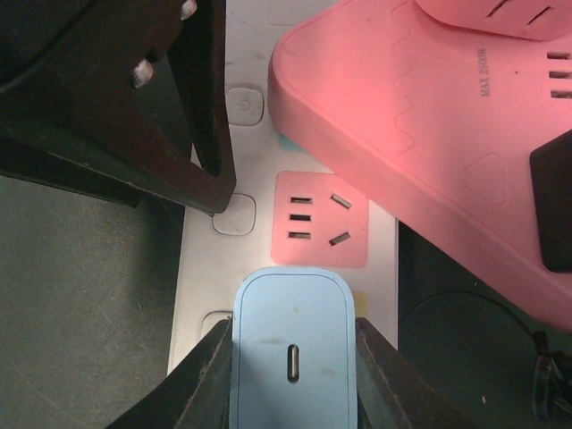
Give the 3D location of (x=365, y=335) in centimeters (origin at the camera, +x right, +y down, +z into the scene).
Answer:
(2.0, 2.8, 8.3)

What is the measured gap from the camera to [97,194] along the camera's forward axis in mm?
125

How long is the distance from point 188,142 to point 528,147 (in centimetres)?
13.2

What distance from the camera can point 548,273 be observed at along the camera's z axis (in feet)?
0.300

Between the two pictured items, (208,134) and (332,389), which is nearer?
(332,389)

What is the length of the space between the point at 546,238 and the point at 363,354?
0.057 metres

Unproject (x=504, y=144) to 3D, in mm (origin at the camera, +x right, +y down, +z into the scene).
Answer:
(63, -20, 98)

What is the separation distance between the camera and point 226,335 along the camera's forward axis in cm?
8.6

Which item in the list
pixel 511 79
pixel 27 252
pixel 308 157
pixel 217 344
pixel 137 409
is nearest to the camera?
pixel 137 409

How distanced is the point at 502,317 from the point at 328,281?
10.5 cm

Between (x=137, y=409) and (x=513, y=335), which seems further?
(x=513, y=335)

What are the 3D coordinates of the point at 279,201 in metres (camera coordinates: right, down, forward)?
(-0.001, -0.005, 0.126)

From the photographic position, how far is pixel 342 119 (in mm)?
100

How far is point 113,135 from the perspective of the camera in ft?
0.200

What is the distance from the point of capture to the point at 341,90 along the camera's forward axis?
0.331 feet

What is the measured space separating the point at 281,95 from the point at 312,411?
86 mm

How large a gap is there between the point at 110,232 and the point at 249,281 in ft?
0.311

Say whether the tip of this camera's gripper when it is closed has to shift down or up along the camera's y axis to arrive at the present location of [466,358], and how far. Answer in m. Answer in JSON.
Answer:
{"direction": "down", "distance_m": 0.027}

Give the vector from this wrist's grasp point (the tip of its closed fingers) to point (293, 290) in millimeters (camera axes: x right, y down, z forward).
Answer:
(0, -14, -6)

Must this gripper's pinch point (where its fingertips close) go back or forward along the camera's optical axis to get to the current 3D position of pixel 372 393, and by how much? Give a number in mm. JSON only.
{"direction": "back", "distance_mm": 20}

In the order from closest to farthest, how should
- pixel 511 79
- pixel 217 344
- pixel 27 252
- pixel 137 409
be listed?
pixel 137 409, pixel 217 344, pixel 511 79, pixel 27 252

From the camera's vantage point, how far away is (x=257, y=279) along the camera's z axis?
0.296ft

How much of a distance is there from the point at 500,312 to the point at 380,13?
0.422 feet

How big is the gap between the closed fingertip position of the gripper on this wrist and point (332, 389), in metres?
0.018

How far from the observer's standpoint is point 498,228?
9.4 cm

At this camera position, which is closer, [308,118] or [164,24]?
[164,24]

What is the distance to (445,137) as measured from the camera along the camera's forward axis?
98 mm
